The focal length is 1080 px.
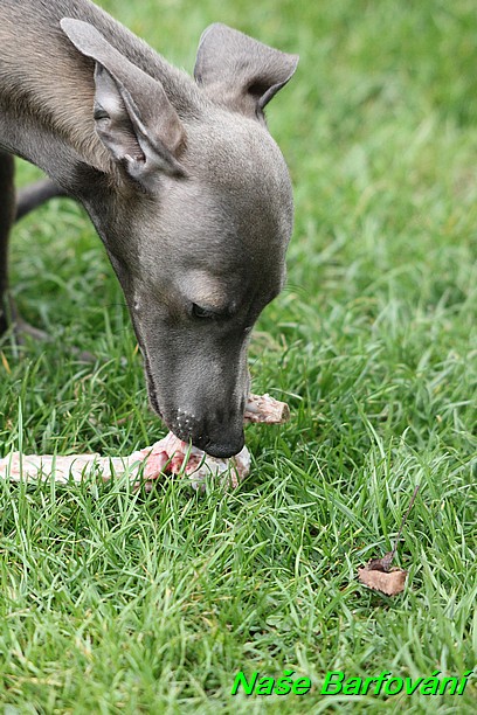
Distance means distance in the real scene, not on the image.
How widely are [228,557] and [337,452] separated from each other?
2.88 ft

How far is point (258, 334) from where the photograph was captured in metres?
5.30

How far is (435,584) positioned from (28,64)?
2.41 metres

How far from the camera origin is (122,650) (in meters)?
3.37

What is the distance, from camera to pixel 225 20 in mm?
7898

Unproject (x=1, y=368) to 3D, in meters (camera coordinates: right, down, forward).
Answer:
(-1.07, 0.05, 4.86)

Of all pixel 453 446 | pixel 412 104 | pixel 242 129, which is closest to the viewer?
pixel 242 129

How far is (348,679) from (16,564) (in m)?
1.21

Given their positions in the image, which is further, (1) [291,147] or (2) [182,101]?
(1) [291,147]

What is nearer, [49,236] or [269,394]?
[269,394]

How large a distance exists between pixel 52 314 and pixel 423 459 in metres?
2.17

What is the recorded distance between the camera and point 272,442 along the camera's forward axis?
4441mm

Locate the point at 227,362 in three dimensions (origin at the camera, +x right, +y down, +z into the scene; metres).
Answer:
(-0.04, 0.02, 4.03)

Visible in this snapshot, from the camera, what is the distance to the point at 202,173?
3750mm

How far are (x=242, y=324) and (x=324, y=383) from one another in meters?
1.02

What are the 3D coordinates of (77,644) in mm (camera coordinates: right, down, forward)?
(-503, 898, 3367)

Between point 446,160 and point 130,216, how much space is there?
367cm

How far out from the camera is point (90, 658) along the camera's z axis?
3.32 m

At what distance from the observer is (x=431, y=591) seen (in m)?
3.68

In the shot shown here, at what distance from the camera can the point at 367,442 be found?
4586 mm

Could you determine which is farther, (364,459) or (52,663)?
(364,459)

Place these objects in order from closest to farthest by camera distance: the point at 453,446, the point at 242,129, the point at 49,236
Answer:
1. the point at 242,129
2. the point at 453,446
3. the point at 49,236

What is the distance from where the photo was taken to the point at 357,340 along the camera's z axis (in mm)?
5219
